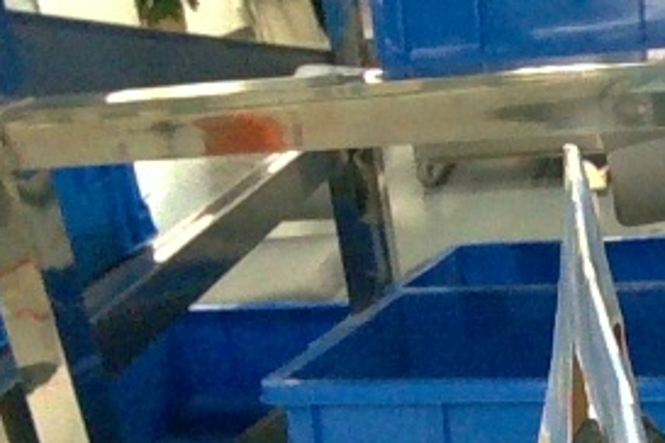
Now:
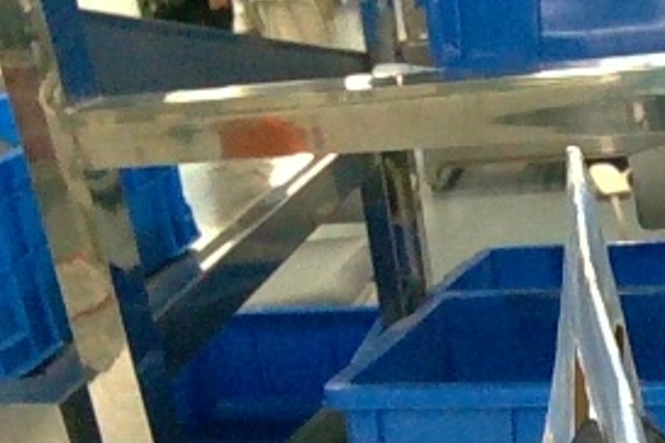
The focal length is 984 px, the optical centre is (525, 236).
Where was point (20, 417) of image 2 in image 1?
out of view
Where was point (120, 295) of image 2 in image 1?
[51, 293]
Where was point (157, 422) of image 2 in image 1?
[90, 417]
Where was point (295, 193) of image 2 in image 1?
[255, 190]
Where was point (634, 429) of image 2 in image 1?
on the gripper
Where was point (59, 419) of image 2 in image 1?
out of view
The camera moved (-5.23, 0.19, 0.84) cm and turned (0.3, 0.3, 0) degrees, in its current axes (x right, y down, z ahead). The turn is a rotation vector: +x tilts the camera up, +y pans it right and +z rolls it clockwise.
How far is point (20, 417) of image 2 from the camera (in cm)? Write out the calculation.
In image 1: out of view, so can't triangulate
Depth by eye ≈ 67.1 cm
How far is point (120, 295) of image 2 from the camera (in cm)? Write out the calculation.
In image 1: (51, 293)
Lens distortion: small
Without the rotation = (51, 293) rotated by (-0.3, -0.3, 0) degrees = (44, 298)
Parallax in x = 44 − 120 = -76 px
Pixels from centre = 44 − 525 = -481 px
Depth = (focal length × move right − pixels from centre × move ahead) / parallax = (984 × (-5.23) − (-481) × 0.84) / (-76) = (-5146.32 − (-404.04)) / (-76) = -4742.28 / (-76) = 62.4 cm
